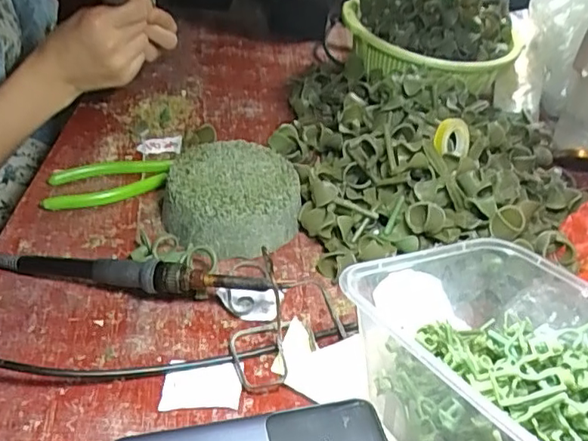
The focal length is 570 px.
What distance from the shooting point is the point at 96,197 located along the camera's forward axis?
460 millimetres

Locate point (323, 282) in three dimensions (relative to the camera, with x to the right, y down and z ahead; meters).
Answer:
(0.022, 0.047, 0.425)

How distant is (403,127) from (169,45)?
0.260 meters

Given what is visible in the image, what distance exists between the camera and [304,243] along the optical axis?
17.99 inches

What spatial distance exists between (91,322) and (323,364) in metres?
0.155

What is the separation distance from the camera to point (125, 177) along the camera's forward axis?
0.493 metres

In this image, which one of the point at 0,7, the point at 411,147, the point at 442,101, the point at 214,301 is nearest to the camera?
the point at 214,301

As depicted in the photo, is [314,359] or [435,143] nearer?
[314,359]

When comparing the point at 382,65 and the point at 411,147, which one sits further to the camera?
the point at 382,65

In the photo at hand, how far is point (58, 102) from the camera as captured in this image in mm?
487

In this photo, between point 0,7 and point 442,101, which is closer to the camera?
point 442,101

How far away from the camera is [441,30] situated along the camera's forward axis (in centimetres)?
65.8

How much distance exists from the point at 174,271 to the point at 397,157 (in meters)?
0.203

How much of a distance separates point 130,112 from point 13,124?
0.450 feet

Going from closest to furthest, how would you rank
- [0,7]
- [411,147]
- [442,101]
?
[411,147]
[442,101]
[0,7]

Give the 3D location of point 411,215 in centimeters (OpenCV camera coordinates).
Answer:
(9.2, -0.4, 44.1)

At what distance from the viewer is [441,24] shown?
2.150ft

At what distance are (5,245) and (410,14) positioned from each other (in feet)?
1.567

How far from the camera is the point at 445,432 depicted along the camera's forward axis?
266 mm

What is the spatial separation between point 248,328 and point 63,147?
26.7cm

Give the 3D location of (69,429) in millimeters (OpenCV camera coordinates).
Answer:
(-124, 116, 314)

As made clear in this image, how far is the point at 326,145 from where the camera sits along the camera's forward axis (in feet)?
1.775

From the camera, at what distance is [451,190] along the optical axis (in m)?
0.444
